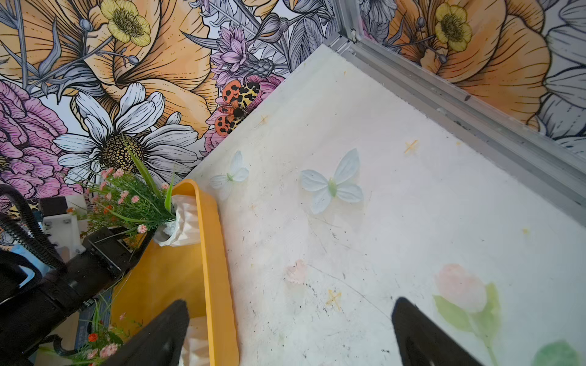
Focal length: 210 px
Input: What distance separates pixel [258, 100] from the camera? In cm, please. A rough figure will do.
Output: 53 cm
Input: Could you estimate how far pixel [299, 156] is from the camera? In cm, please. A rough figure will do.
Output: 39 cm
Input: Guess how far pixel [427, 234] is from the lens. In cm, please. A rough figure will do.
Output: 25 cm
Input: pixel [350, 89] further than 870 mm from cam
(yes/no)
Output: no
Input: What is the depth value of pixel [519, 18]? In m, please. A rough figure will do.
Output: 0.22 m
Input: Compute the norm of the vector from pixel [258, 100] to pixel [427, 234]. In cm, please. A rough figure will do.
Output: 46 cm
